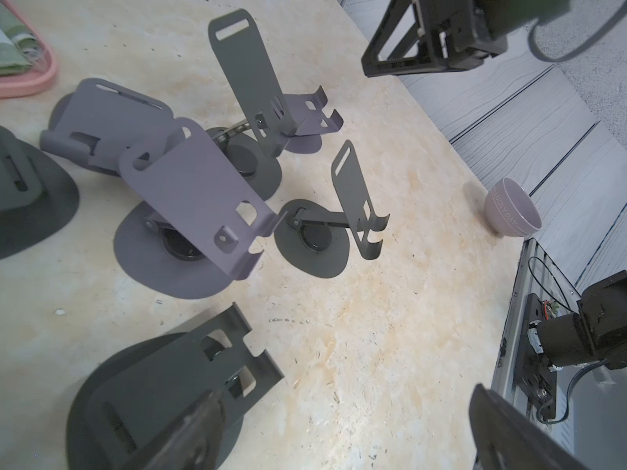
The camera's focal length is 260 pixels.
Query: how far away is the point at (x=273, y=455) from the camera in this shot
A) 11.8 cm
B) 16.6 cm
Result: B
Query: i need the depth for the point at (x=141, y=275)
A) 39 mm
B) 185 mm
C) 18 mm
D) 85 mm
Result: B
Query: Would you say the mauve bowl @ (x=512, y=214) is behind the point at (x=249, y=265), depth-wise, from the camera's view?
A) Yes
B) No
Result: A
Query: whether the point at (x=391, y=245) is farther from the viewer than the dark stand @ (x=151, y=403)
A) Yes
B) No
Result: A
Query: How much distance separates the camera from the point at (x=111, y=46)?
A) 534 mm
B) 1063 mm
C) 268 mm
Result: C
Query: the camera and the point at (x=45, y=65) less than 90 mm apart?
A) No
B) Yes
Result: A
